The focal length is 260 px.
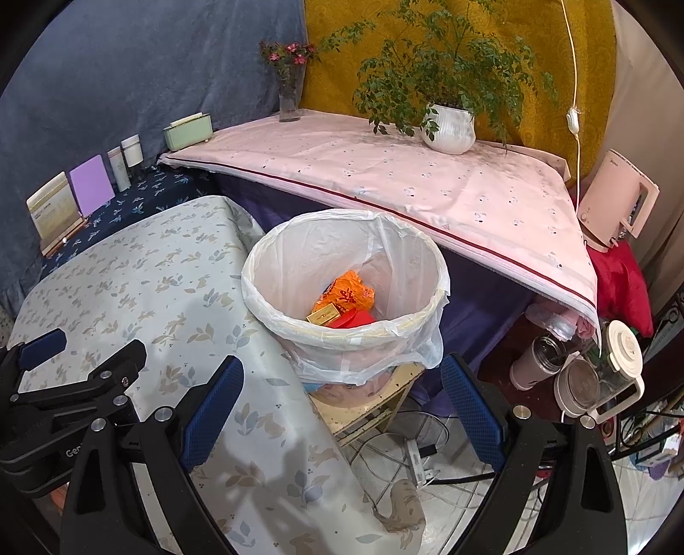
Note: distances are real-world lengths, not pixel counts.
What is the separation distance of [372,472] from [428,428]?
0.260 metres

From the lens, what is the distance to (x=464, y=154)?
0.634 m

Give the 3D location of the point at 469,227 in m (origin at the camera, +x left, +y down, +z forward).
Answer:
(-0.174, -0.083, 0.334)

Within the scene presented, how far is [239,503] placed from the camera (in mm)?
138

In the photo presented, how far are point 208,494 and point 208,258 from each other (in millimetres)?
303

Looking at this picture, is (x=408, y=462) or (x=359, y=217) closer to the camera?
(x=359, y=217)

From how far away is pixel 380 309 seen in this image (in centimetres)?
47.5

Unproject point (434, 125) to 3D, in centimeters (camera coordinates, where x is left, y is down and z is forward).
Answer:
(-23.7, -42.0, 56.8)

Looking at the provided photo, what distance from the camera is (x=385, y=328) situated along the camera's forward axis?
239 millimetres

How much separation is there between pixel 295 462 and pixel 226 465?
5.7 cm

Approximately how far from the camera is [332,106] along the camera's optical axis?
104.0cm

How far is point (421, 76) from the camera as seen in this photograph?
0.533 m

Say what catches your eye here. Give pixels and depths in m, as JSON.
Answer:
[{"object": "small stool", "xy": [364, 406], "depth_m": 0.437}, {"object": "pink-clothed shelf", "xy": [384, 170], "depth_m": 0.493}, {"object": "crumpled orange wrapper", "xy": [346, 295], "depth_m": 0.463}, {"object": "flower vase", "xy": [291, 97], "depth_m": 0.934}, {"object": "small gold box", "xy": [322, 317], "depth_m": 0.462}, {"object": "green box", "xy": [187, 130], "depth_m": 0.739}]

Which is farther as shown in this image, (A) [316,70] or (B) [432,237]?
(A) [316,70]

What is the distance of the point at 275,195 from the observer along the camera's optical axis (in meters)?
0.729

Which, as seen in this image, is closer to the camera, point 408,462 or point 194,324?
point 194,324

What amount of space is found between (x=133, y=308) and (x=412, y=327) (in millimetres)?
351

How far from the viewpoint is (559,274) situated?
268mm
